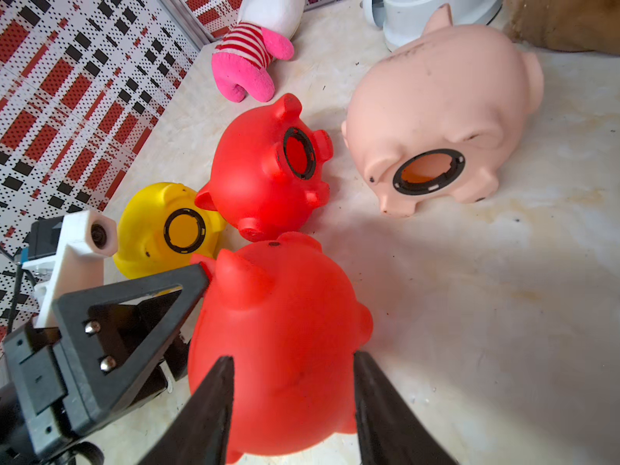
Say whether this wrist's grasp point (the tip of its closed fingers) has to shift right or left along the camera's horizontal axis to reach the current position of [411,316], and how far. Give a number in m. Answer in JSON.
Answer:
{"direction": "right", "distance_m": 0.082}

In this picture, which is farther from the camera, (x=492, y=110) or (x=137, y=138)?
(x=137, y=138)

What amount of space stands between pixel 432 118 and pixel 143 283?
19.6cm

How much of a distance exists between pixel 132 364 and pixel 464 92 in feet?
0.75

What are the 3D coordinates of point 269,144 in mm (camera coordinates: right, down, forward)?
(-33, -65, 204)

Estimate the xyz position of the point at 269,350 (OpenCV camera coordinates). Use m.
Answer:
(-0.018, 0.049, 0.115)

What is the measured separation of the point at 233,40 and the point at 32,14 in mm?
404

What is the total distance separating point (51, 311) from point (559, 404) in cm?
29.3

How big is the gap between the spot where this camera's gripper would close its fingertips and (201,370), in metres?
0.05

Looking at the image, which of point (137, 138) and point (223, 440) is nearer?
point (223, 440)

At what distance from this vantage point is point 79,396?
12.5 centimetres

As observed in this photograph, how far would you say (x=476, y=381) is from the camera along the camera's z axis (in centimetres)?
17.3

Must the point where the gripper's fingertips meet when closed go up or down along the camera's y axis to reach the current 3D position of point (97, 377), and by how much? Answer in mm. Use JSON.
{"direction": "down", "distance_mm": 21}

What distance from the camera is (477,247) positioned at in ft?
0.66

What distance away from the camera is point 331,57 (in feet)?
1.21

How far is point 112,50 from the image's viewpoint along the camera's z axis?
1.704ft

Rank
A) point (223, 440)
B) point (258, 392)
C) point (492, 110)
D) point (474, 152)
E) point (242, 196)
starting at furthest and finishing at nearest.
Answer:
point (242, 196), point (474, 152), point (492, 110), point (258, 392), point (223, 440)

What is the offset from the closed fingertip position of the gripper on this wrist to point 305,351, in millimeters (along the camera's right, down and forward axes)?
(4, 2, 24)

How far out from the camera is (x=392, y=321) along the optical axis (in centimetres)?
20.7

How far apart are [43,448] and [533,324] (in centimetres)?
27.9

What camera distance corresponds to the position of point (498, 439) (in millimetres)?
159

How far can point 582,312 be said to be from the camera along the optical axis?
0.17 m

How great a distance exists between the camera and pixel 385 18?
0.988 ft

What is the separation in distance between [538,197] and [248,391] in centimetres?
22.4

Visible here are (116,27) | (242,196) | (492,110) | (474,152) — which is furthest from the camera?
(116,27)

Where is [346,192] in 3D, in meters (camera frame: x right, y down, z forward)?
(0.036, -0.038, 0.268)
